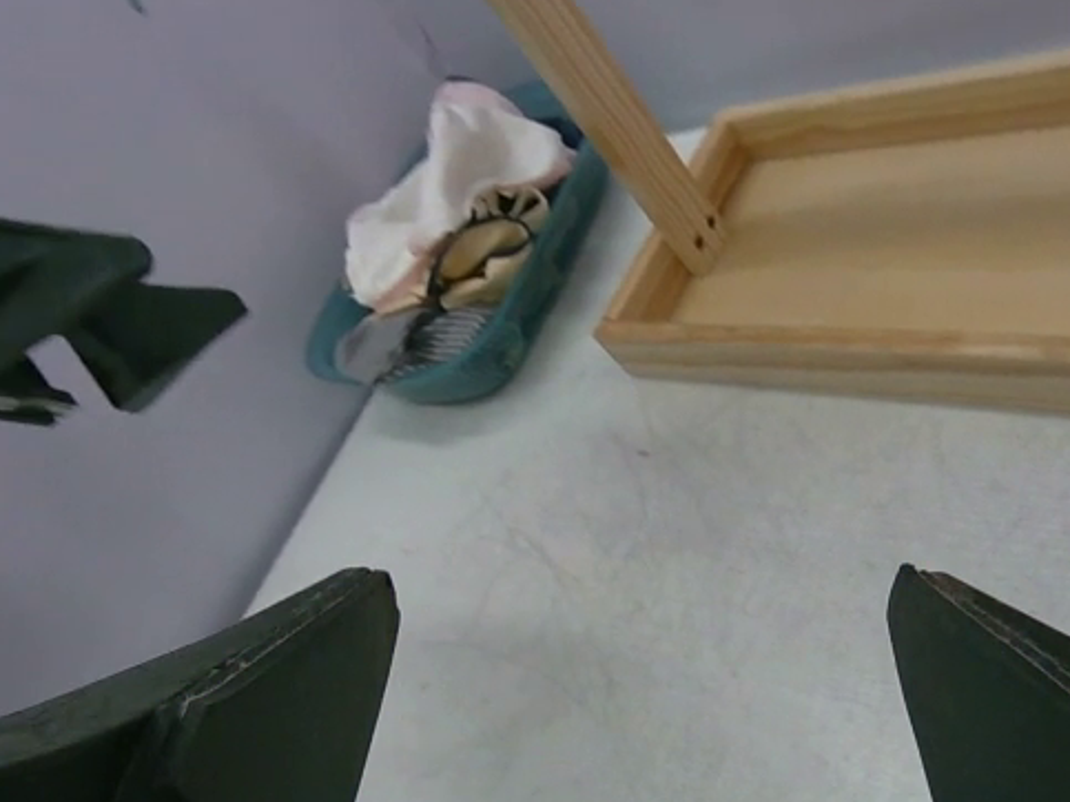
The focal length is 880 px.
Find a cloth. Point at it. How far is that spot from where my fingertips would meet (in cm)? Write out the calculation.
Where the fingertips would meet: at (625, 575), depth ≈ 14.9 cm
Cloth: at (481, 145), depth ≈ 80.1 cm
Ahead = object depth - fingertip depth = 80.1 - 14.9 = 65.2 cm
Right of the fingertips ≈ -14.5 cm
Down from the fingertips ≈ -31.3 cm
Total distance = sqrt(ahead^2 + right^2 + down^2) = sqrt(65.2^2 + (-14.5)^2 + (-31.3)^2) = 73.8 cm
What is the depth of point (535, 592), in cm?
61.7
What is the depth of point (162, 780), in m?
0.080
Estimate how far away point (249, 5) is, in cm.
79.6
